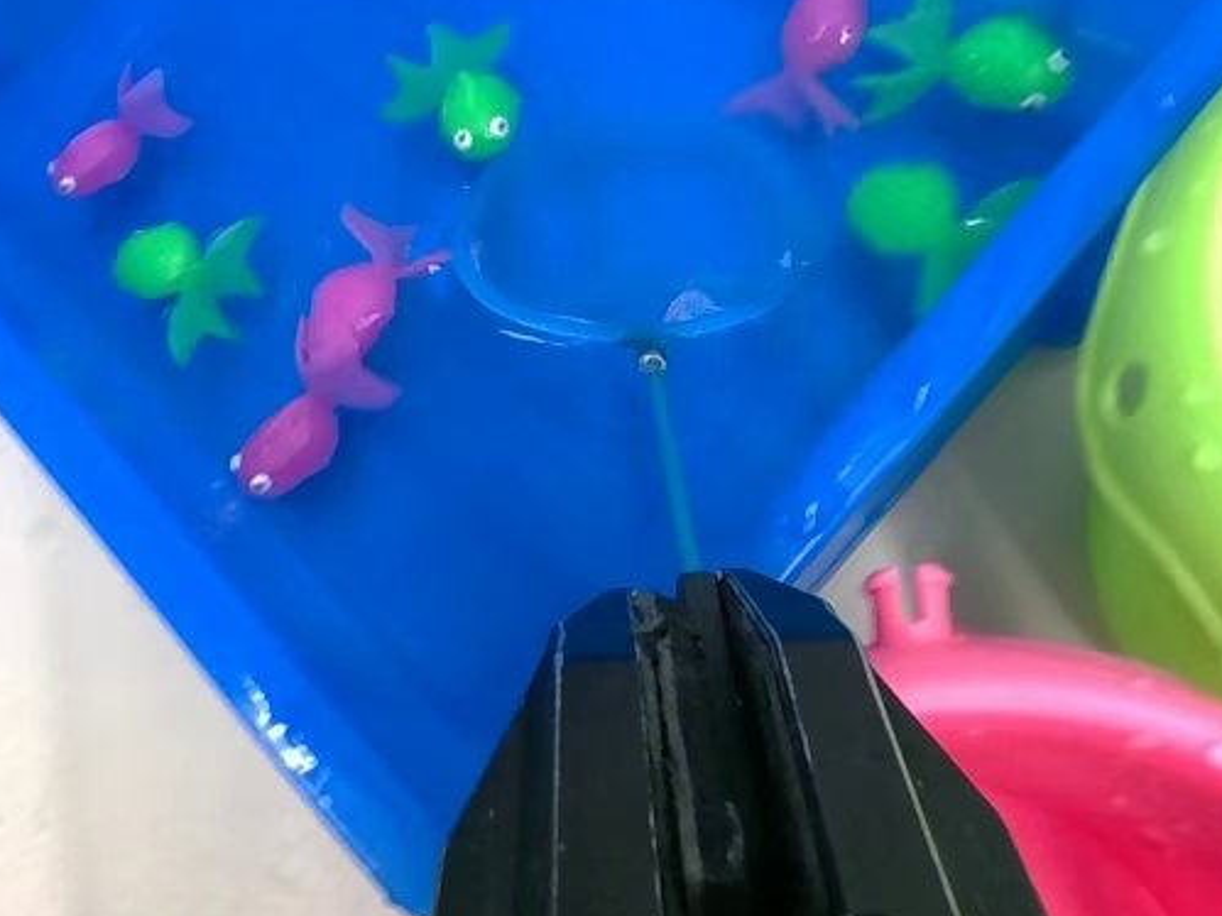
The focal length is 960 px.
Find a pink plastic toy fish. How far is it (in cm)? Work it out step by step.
Pixel: (96, 160)
Endpoints: (49, 177), (163, 93)
Apparent span = sqrt((163 - 49)^2 + (177 - 93)^2) = 142 px
Actual span ≈ 3.4 cm
Distance from the camera = focal length * actual span / apparent span = 960 * 3.4 / 142 = 23.0 cm
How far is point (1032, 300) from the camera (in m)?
0.127
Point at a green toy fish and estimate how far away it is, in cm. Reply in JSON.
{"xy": [461, 86], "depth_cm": 20.8}
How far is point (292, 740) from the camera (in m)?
0.124
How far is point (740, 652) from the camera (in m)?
0.077
